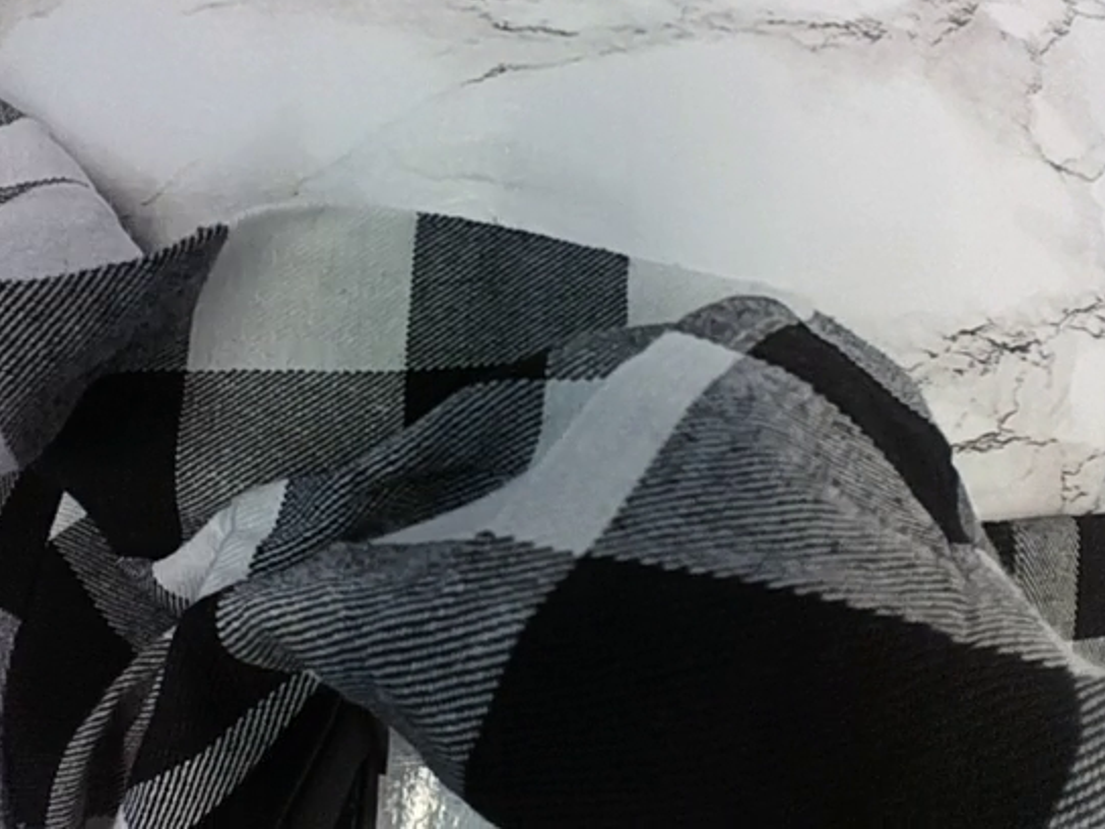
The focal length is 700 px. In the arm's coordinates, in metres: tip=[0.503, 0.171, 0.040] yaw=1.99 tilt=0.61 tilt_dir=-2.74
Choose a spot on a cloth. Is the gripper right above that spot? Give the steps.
Cloth: pixel (139, 535)
Where the gripper would land: (517, 638)
Gap right in the image ≈ -0.067 m
Gap up in the image ≈ 0.020 m
Image right, in the arm's axes = (cos(yaw), sin(yaw)) = (cos(1.99), sin(1.99)) = (-0.407, 0.913)
Image up, in the arm's axes = (-sin(yaw), cos(yaw)) = (-0.913, -0.407)
Move = gap right * image right + gap up * image up = -0.067 * (-0.407, 0.913) + 0.020 * (-0.913, -0.407) = (0.009, -0.069) m
Goal = tip + move = (0.503, 0.171) + (0.009, -0.069) = (0.512, 0.102) m
Distance to move = sqrt(0.009^2 + (-0.069)^2) = 0.070 m
Lined up (within 0.02 m)? 0.070 >= 0.02, so no
